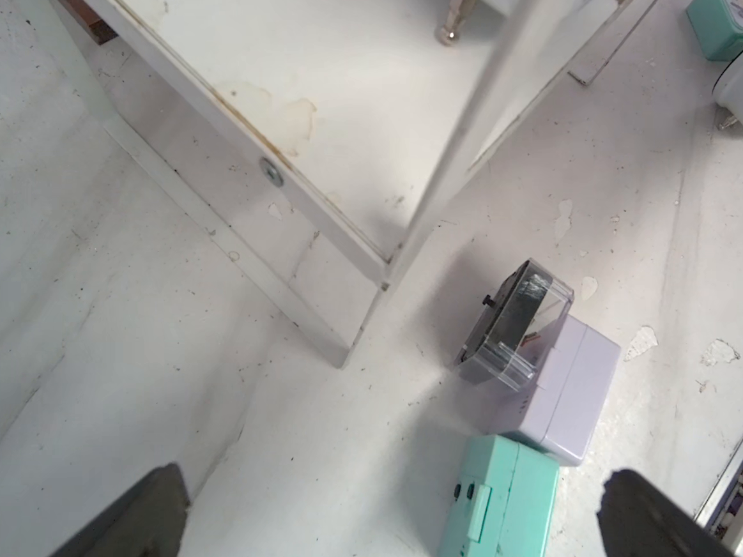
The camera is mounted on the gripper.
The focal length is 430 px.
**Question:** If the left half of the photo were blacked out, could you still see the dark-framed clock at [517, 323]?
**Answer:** yes

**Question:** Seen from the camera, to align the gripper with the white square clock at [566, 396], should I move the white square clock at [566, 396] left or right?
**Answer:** left

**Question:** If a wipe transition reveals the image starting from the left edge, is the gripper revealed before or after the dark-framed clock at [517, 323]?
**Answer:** before

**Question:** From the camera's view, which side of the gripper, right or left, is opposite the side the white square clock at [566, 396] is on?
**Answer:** left

